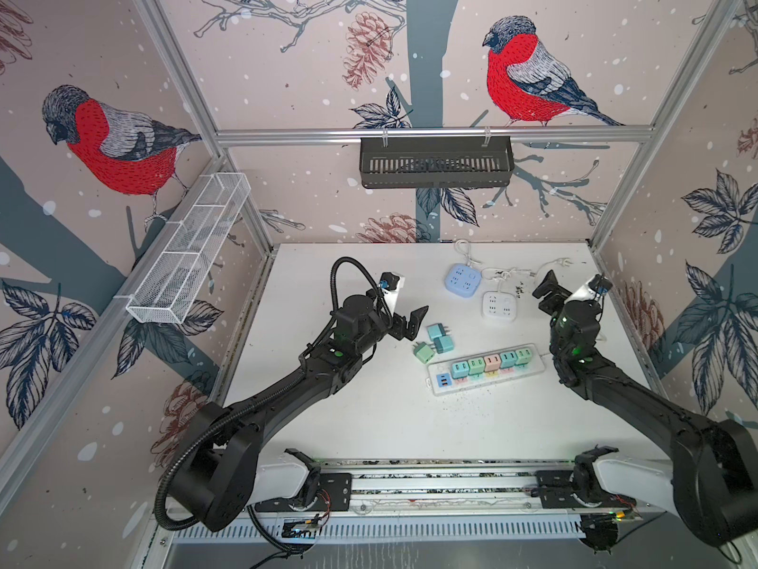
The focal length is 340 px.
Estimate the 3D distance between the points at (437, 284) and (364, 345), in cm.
48.2
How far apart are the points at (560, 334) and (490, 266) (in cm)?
51.7
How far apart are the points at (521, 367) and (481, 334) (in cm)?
14.9
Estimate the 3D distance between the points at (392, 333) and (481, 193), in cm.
60.7
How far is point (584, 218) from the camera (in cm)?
119.8
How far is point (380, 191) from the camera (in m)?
1.119
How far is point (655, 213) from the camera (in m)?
0.949
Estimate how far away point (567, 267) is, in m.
1.153
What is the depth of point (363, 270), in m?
0.673
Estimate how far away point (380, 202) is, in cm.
115.2
